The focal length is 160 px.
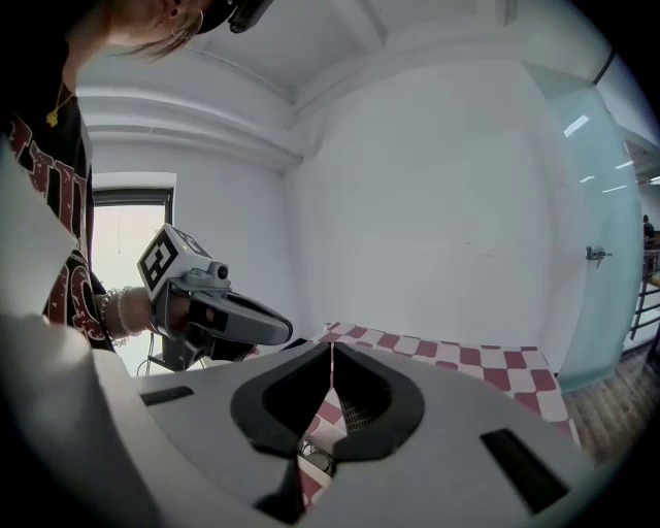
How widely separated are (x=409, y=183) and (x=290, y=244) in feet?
4.068

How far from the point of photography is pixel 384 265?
3.588 feet

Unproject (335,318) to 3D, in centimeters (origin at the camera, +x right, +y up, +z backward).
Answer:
(3.0, -49.7, -140.6)

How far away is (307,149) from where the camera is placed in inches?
50.11

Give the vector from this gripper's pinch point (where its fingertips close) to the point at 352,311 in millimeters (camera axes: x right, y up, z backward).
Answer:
(176, -351, -1189)

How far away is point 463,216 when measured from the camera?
2.506ft

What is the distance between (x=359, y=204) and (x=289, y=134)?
0.883 m

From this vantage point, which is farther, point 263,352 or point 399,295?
point 263,352

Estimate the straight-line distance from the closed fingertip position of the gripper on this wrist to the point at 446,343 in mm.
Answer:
551

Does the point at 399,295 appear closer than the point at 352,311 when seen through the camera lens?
Yes

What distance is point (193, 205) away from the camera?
874 mm

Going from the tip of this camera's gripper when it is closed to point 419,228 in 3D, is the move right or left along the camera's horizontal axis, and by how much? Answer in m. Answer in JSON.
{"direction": "right", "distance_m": 0.575}

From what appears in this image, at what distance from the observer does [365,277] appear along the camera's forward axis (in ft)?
3.898

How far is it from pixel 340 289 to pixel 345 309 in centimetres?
18.9

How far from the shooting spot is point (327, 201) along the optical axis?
4.218 ft

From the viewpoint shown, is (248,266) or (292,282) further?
(292,282)

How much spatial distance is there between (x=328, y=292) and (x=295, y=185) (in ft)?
3.700

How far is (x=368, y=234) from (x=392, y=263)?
0.273 metres

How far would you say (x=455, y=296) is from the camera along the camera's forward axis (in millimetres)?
847

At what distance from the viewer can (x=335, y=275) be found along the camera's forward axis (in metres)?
1.342

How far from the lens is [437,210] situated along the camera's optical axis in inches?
33.36

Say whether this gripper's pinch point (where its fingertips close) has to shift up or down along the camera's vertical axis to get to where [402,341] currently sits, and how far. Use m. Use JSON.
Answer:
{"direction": "down", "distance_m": 0.223}

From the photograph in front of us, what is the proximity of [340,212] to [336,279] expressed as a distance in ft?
1.859

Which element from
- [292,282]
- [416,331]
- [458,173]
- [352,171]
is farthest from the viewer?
[292,282]

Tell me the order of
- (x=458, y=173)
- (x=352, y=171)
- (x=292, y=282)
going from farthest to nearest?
(x=292, y=282)
(x=352, y=171)
(x=458, y=173)

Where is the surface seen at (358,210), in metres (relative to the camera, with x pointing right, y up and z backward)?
(0.198, 0.414, -1.145)

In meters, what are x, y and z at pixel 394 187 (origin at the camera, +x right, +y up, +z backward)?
(0.430, 0.540, -0.972)
